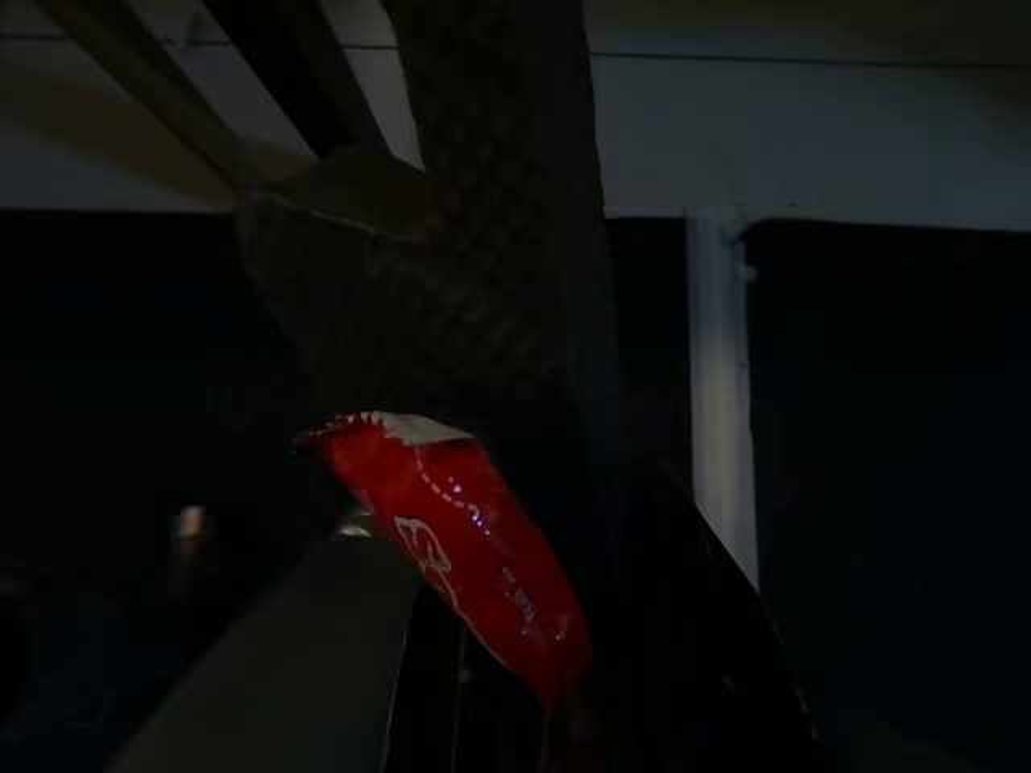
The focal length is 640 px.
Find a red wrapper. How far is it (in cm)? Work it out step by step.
Position in the image: (459, 549)
Edges: (425, 576), (513, 495)
Size in the image = sqrt((513 - 425)^2 + (576 - 495)^2) = 120 px
Physical size ≈ 1.2 cm
Depth = focal length * physical size / size in the image = 640 * 1.2 / 120 = 6.4 cm
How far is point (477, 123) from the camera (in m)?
0.067
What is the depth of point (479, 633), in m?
0.062
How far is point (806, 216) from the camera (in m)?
0.636
